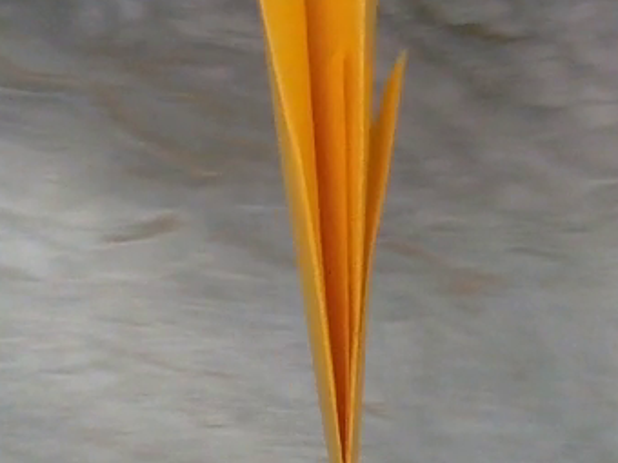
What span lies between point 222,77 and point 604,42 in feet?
0.397

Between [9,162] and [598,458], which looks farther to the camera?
[9,162]

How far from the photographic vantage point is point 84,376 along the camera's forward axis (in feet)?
0.757

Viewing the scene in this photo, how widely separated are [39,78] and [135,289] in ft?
0.251

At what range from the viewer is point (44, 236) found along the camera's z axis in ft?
0.771

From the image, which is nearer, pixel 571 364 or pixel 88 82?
pixel 571 364

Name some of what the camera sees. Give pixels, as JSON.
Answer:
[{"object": "narrow orange-yellow paper plane", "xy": [328, 158]}]

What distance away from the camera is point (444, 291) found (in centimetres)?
22.1

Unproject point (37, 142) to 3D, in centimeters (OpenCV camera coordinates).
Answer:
(-8.9, -2.9, 23.7)

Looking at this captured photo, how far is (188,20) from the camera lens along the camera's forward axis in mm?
235

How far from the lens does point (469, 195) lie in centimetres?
22.2

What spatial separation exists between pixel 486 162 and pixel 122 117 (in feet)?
0.386

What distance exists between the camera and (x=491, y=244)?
8.68 inches

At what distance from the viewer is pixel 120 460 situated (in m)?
0.228

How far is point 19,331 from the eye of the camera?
9.20 inches

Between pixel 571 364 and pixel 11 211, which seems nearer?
pixel 571 364

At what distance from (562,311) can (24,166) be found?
17.9cm

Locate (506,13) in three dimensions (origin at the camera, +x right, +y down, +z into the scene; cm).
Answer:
(6.2, -6.9, 22.5)
